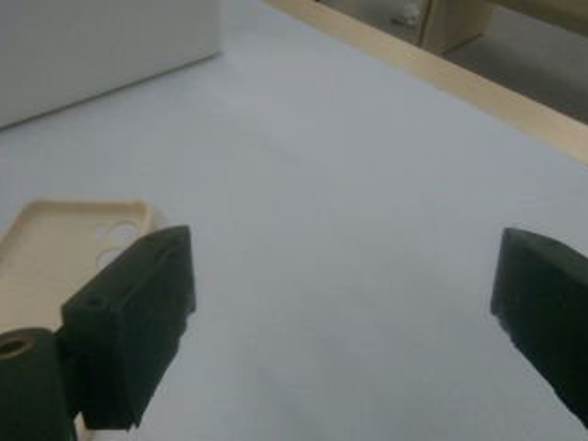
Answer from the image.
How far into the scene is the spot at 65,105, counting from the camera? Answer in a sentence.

The distance between the lens and the spot at 65,105 is 12.8 inches.

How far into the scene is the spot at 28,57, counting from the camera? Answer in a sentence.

The distance between the lens and the spot at 28,57 is 11.2 inches.

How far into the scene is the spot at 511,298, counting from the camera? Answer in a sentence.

The distance between the lens and the spot at 511,298 is 3.5 inches.

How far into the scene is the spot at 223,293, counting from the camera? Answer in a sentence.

The distance between the lens and the spot at 223,293 is 8.7 inches.

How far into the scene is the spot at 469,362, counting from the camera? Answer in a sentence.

The distance between the lens and the spot at 469,362 is 7.7 inches.

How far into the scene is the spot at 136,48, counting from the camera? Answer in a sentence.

The distance between the lens and the spot at 136,48 is 13.1 inches.

